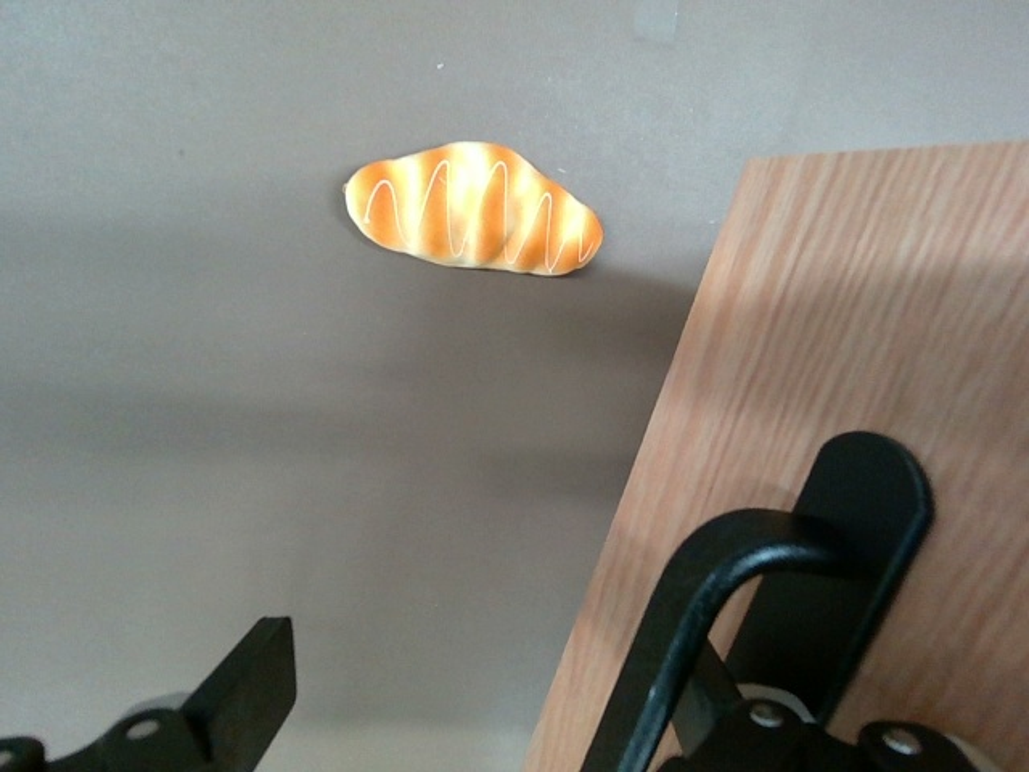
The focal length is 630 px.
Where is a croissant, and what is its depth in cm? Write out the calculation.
Position in the image: (462, 205)
Edges: (344, 192), (595, 216)
Span in the image = √((595 − 344)² + (216 − 192)²) = 252 px
Physical span ≈ 13.0 cm
Distance = focal length × physical span ÷ span in the image = 630 × 13.0 ÷ 252 = 32.5 cm
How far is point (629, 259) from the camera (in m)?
0.369
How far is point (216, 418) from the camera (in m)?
0.351
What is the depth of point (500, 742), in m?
0.468
